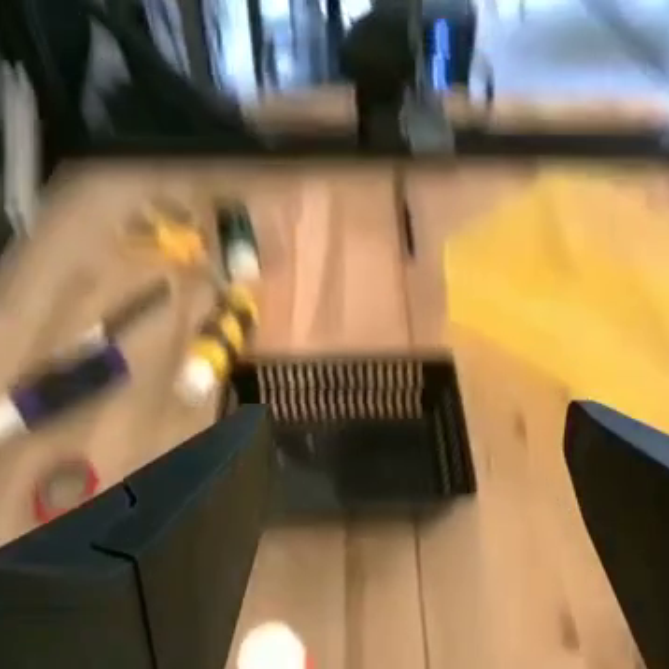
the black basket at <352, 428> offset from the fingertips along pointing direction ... 28.8cm
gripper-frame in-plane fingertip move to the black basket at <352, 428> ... left: 2.6cm; down: 16.0cm
